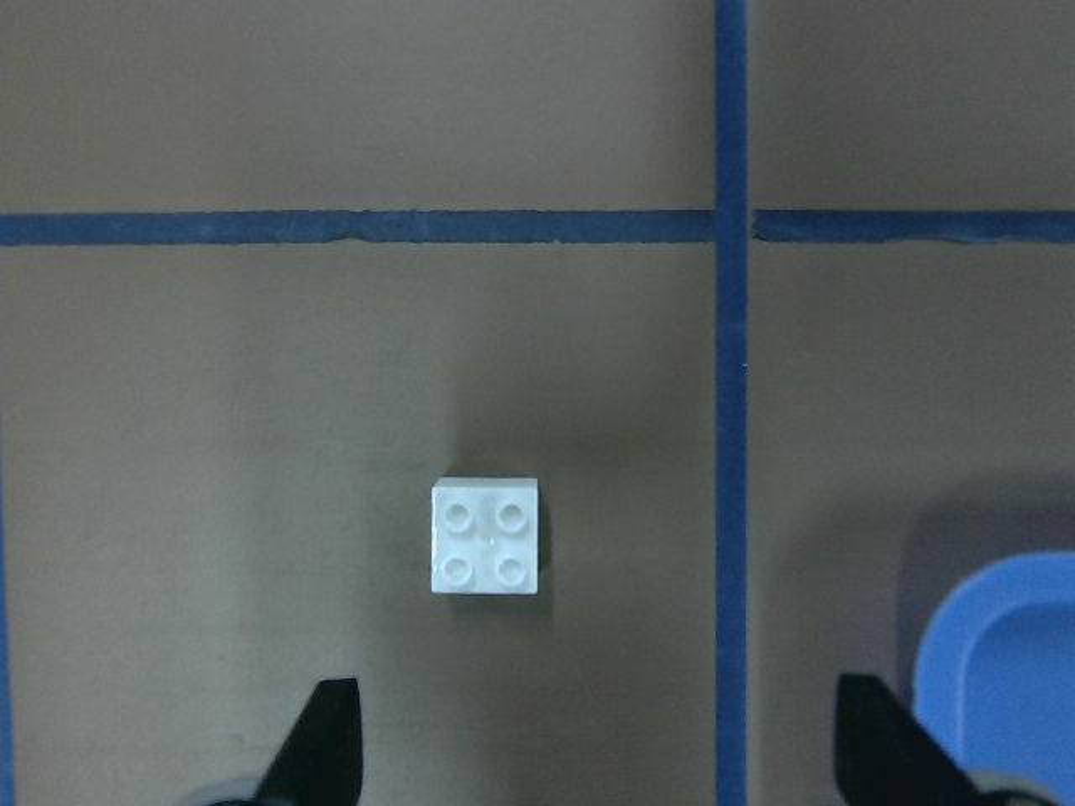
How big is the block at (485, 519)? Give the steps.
Real span ~ 3.5 cm
Opposite edges: (485, 479), (485, 593)
Span in pixels = 593 - 479 = 114 px
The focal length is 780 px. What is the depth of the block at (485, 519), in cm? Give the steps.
Depth = focal length * real span / span in pixels = 780 * 3.5 / 114 = 23.9 cm
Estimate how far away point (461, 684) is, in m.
0.259
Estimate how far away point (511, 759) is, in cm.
26.0
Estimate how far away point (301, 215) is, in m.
0.248
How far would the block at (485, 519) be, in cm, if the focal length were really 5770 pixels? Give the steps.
Depth = focal length * real span / span in pixels = 5770 * 3.5 / 114 = 177.1 cm
